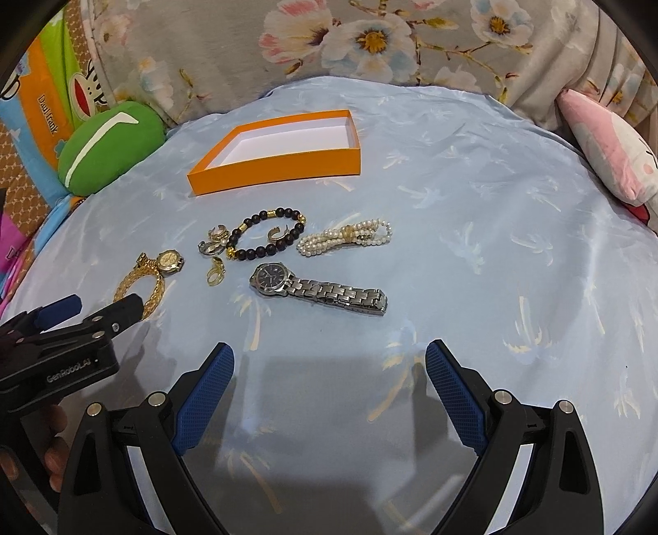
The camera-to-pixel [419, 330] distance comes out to 13.8 cm.
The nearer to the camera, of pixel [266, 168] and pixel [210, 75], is pixel [266, 168].
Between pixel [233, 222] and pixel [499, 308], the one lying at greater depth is pixel [233, 222].
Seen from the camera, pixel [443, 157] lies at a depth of 28.4 cm.
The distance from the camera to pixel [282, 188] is 25.9 cm.
